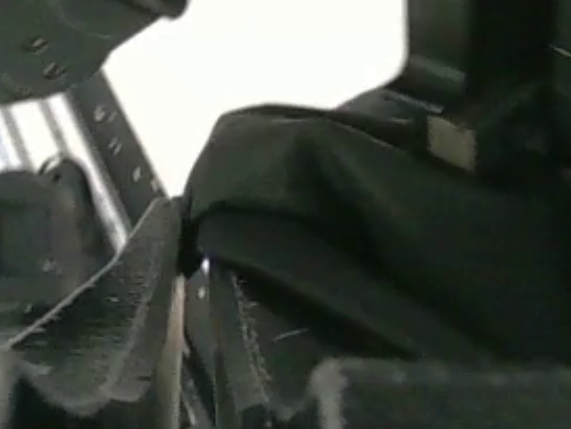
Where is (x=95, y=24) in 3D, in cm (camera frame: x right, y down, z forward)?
(-4.3, -4.3, 17.7)

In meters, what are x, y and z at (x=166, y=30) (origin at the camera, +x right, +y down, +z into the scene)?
(-0.087, -0.134, 0.583)

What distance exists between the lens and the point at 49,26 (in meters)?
0.175

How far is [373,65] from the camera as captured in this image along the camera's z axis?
0.533 metres

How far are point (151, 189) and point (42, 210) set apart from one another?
14.0 centimetres

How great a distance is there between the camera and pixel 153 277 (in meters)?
0.111

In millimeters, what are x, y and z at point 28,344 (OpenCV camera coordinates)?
(-27, 13, 84)

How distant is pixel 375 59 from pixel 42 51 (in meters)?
0.375

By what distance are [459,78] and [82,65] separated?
10.1 cm

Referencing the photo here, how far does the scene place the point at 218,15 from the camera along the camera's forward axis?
1.885ft

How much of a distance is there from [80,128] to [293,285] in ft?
1.645

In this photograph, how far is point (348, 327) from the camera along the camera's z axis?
0.092 m

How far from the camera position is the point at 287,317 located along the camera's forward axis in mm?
96

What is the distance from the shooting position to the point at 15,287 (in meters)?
0.395

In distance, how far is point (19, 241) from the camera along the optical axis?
1.312 feet

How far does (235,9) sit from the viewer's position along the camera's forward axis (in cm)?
57.3
